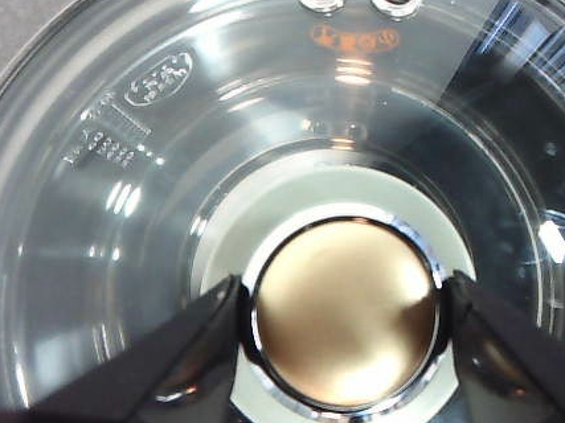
What depth does the camera see pixel (74, 253) at? Roughly is fine. 22 centimetres
Which of pixel (285, 275) or pixel (171, 279) is the shorter distance from the camera? Pixel (285, 275)
Estimate the camera's range to pixel (375, 411). Roughly is fine. 14 centimetres
